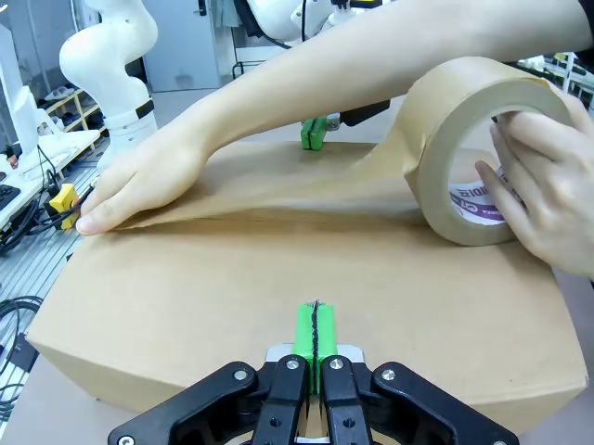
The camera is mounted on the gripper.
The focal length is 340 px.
### what is distance between the cardboard box at pixel (306, 278) and the spot at pixel (439, 200)
Report lengths in inches. A rough figure will do. Don't use digits.
Three inches

### Work out which of the spot at pixel (506, 400) and the cardboard box at pixel (306, 278) is closer to the camera.
The spot at pixel (506, 400)

### If you stretched a string from the spot at pixel (172, 33) straight to the spot at pixel (88, 182), how long would it be? Report lengths in inches. A rough figure will do. Don't use digits.
One hundred thirty inches

